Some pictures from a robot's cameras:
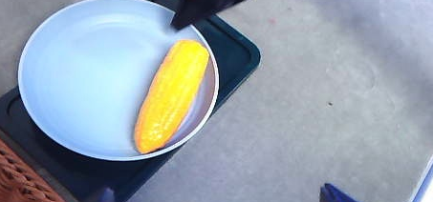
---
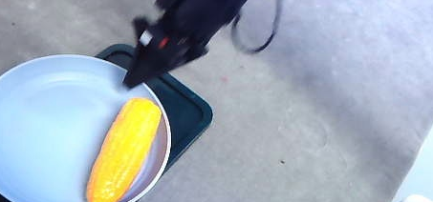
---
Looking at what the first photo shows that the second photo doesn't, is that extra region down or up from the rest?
down

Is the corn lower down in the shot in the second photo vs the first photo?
yes

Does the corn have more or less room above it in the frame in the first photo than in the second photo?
less

